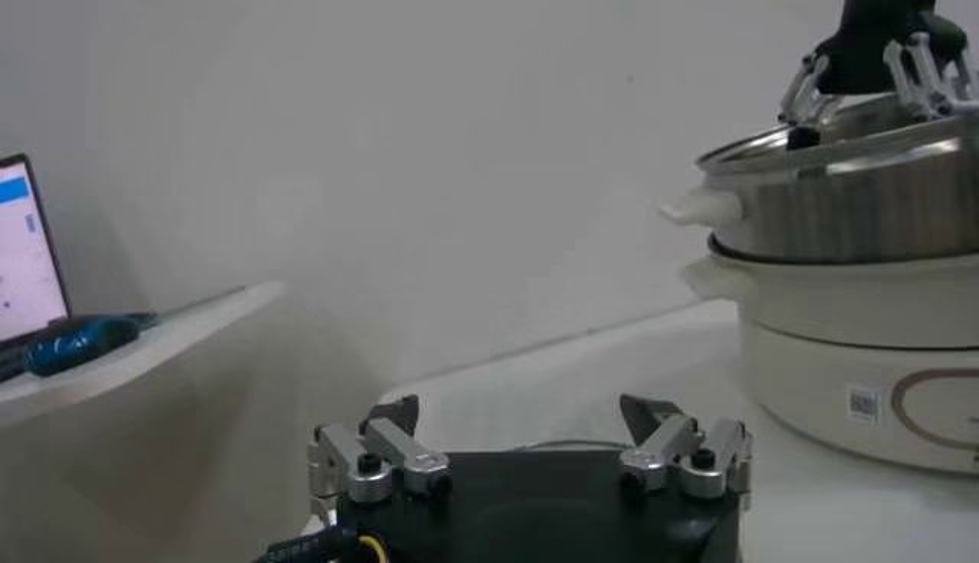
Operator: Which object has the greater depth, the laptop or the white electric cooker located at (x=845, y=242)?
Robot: laptop
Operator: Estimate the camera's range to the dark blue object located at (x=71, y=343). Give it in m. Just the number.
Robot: 0.417
